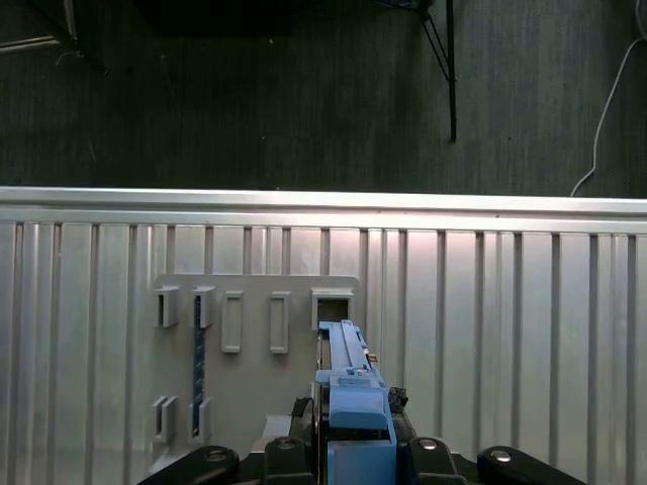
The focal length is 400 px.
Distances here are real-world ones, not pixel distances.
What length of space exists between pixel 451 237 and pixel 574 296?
0.462 feet

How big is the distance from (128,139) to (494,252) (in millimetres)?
1196

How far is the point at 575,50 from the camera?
1.254 m

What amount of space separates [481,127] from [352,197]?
3.302ft

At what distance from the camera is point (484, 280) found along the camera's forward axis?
409 mm

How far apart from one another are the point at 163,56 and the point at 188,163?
1.143 ft

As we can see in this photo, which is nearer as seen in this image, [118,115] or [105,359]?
[105,359]

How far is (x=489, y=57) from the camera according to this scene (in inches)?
49.21

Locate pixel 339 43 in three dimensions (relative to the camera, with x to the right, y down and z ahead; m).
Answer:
(0.048, -0.637, 1.245)

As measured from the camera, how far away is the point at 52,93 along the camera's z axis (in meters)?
1.253

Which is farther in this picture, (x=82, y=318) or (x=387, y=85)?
(x=387, y=85)

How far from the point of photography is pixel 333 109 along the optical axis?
1.240 meters

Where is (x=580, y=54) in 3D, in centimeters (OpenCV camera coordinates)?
(81.6, -61.3, 125.4)

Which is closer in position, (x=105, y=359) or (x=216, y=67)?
(x=105, y=359)

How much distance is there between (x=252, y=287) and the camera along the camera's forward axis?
15.75 inches

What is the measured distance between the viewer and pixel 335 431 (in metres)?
0.123

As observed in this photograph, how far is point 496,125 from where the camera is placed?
1.244 meters

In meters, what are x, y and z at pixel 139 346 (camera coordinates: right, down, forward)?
(-0.189, 0.101, 0.406)

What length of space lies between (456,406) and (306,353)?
0.163 meters

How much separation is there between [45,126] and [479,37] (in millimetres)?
1401

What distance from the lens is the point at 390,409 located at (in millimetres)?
140
